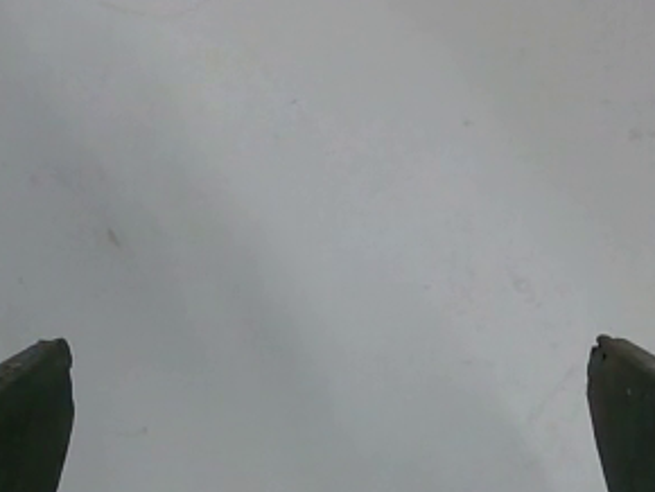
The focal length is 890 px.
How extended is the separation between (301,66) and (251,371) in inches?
5.47

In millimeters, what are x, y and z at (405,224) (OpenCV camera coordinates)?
(34, -9, 382)

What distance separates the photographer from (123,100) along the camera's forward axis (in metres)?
0.400

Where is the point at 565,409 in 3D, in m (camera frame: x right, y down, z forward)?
(0.103, 0.071, 0.379)

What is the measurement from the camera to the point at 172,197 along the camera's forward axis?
1.317 feet

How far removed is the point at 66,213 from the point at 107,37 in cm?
8.3

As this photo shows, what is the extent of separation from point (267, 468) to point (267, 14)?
0.674ft

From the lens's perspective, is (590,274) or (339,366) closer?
(590,274)

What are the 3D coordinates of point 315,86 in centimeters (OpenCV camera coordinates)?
(-0.5, -6.8, 38.1)

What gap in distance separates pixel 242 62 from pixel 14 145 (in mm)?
117

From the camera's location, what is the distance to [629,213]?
36.2cm

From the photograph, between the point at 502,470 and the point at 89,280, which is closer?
the point at 502,470

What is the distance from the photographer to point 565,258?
0.370 m

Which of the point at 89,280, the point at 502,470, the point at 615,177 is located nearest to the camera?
the point at 615,177

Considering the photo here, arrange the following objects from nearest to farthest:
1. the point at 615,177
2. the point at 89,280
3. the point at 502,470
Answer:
the point at 615,177 < the point at 502,470 < the point at 89,280

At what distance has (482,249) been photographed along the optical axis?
37.6 cm

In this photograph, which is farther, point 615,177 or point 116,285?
point 116,285

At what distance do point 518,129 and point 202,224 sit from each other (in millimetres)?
145

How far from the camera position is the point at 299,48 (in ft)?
1.247

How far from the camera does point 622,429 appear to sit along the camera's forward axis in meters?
0.131

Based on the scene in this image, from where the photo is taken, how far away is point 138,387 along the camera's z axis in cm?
41.8

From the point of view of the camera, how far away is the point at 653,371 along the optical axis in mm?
123
